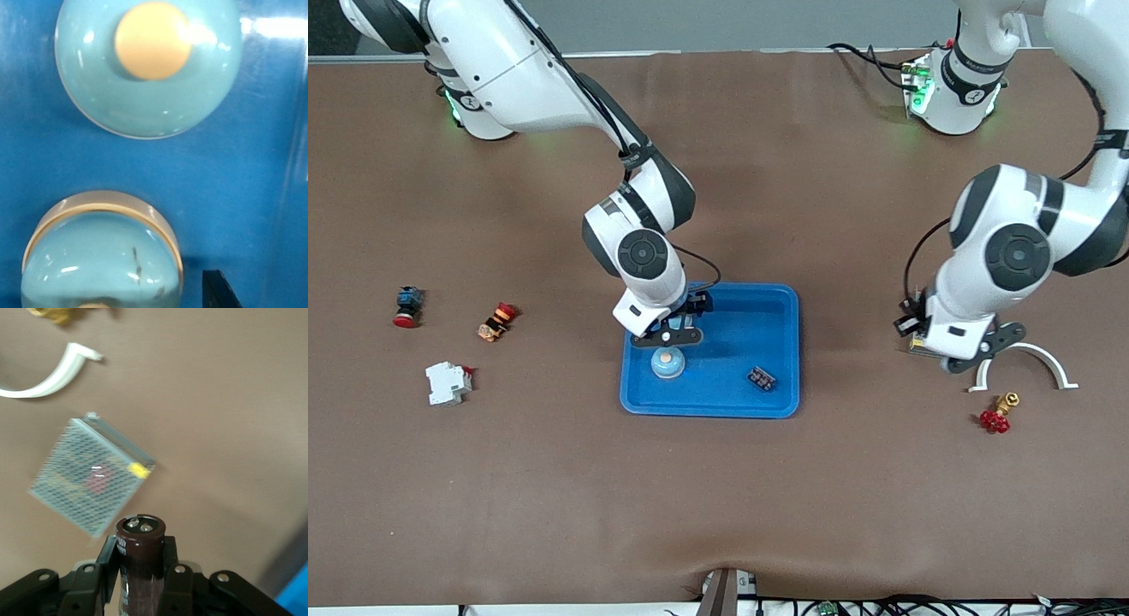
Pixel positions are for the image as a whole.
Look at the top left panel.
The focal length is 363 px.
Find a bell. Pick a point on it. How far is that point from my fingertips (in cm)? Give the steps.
Where the fingertips would meet: pixel (96, 277), depth ≈ 16.4 cm
Bell: pixel (147, 41), depth ≈ 9.2 cm
Ahead = object depth − fingertip depth = 9.2 − 16.4 = -7.2 cm
Right of the fingertips ≈ 1.8 cm
Down from the fingertips ≈ -8.6 cm
Straight-line distance = √(ahead² + right² + down²) = √((-7.2)² + 1.8² + (-8.6)²) = 11.4 cm
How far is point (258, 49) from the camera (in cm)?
13.3
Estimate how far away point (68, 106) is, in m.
0.14
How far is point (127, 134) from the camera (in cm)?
11.6
